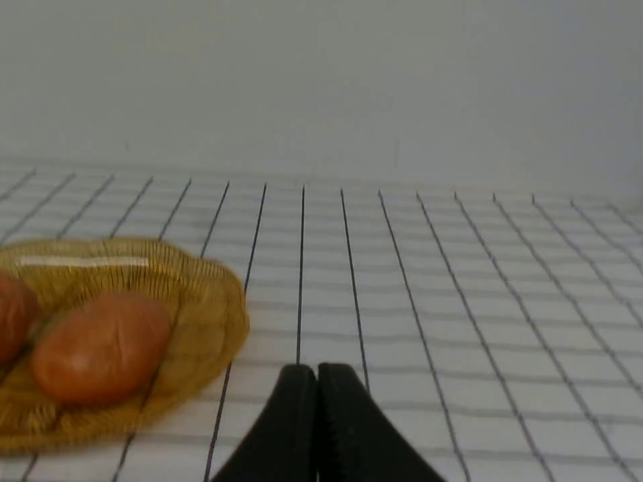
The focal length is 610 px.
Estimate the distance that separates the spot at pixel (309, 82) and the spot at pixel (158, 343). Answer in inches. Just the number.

17.5

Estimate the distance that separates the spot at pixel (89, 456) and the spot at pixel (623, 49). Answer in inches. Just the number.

27.6

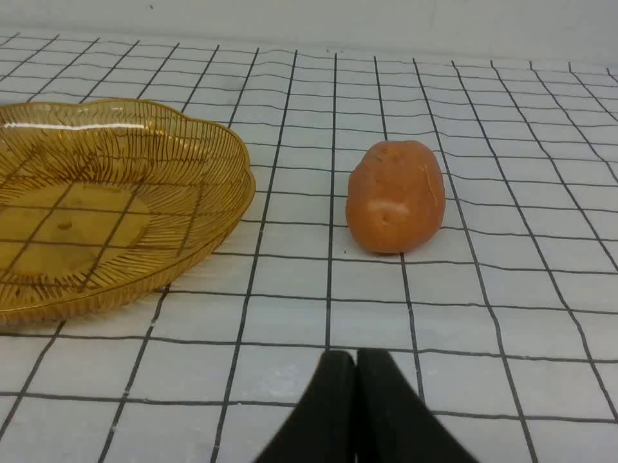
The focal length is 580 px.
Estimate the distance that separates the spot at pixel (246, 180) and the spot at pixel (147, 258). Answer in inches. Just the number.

3.2

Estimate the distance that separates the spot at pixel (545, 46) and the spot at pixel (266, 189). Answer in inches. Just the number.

18.8

